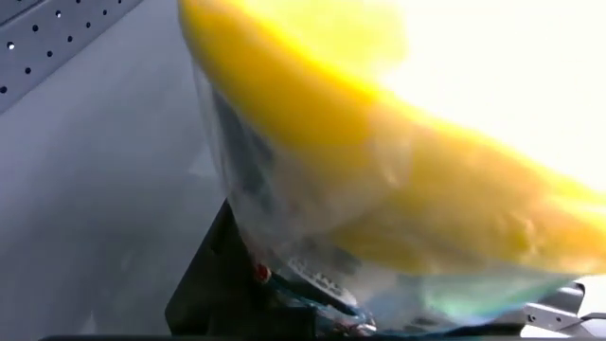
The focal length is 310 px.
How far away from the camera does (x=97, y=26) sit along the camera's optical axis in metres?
0.319

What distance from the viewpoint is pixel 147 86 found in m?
0.289

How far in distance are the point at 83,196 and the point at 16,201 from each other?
40 mm

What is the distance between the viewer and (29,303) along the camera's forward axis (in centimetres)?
18.4

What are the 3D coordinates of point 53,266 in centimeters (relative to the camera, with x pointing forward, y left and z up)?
(19.5, 15.7, -5.6)

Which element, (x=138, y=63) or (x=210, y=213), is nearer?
(x=210, y=213)

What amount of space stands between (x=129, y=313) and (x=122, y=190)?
0.087 meters

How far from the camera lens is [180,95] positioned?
0.947 feet

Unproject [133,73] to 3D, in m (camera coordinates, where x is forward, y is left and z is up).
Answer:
(0.297, 0.163, 0.099)

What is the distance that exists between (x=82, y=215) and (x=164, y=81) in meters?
0.144

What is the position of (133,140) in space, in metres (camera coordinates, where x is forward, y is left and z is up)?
(0.254, 0.139, 0.030)

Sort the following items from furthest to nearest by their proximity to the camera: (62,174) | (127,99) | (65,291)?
(127,99) > (62,174) > (65,291)

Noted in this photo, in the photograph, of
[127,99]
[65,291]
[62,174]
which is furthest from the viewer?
[127,99]

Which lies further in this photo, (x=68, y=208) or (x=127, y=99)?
(x=127, y=99)

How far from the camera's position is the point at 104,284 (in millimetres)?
195

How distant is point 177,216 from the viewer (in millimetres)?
225

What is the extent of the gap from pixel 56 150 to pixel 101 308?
132 millimetres

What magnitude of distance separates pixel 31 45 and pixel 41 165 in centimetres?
11.2

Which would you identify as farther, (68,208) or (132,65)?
(132,65)

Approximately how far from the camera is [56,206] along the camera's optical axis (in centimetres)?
21.4

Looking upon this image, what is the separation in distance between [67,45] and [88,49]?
0.019m

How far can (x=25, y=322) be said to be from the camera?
7.04 inches

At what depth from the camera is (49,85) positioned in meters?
0.274
